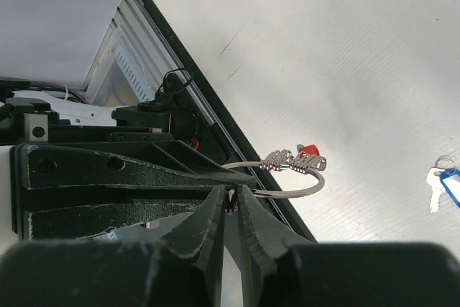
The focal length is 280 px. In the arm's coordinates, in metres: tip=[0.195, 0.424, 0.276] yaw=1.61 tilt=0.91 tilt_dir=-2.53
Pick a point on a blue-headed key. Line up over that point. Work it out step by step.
Blue-headed key: pixel (459, 190)
Spot straight below the gripper: (345, 143)
Offset right in the image ≈ 0.121 m
Offset up in the image ≈ -0.044 m
Image right, in the arm's axes = (cos(yaw), sin(yaw)) = (cos(1.61), sin(1.61)) = (-0.039, 0.999)
Image up, in the arm's axes = (-sin(yaw), cos(yaw)) = (-0.999, -0.039)
Move = offset right * image right + offset up * image up = 0.121 * (-0.039, 0.999) + (-0.044) * (-0.999, -0.039) = (0.039, 0.123) m
Goal = tip + move = (0.195, 0.424) + (0.039, 0.123) = (0.234, 0.547) m
Distance to move = sqrt(0.039^2 + 0.123^2) = 0.129 m
Lined up already (within 0.02 m)? 0.129 >= 0.02, so no
